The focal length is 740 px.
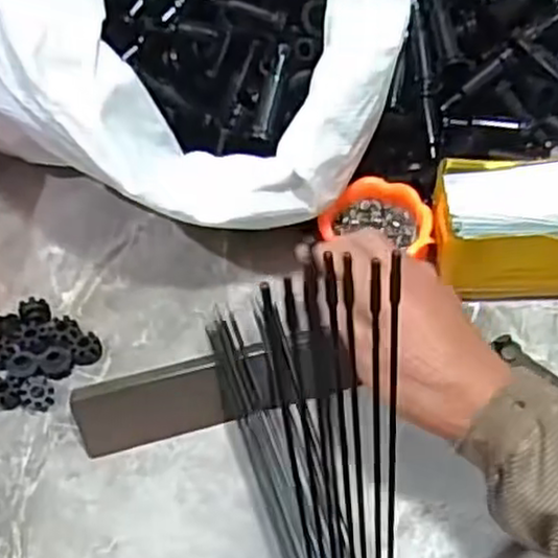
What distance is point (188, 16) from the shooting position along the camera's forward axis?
569mm

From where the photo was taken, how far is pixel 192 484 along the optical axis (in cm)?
42.5

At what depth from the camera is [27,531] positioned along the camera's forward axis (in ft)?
1.350

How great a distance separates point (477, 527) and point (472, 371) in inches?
4.13

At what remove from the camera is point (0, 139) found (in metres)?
0.562

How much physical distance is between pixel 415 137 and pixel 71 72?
26.5cm

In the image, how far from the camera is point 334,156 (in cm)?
47.2

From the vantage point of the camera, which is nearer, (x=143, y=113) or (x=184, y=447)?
(x=184, y=447)

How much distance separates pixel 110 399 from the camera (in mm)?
446

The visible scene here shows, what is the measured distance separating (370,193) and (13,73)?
239 mm

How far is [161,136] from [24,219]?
136 mm

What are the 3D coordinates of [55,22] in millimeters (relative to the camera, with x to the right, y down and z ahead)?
(-123, -141, 468)

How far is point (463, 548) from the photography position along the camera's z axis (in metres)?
0.389

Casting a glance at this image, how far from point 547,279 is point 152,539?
297 millimetres

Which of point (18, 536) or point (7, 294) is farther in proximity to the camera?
point (7, 294)

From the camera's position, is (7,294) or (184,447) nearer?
(184,447)

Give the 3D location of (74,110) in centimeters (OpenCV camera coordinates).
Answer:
(-11.3, -9.1, 45.7)

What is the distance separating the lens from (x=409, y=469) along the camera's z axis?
43.2 centimetres

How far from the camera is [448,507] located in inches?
16.07

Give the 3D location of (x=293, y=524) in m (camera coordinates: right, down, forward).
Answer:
(0.008, 0.138, 0.402)

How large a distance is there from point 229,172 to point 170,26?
0.473 ft
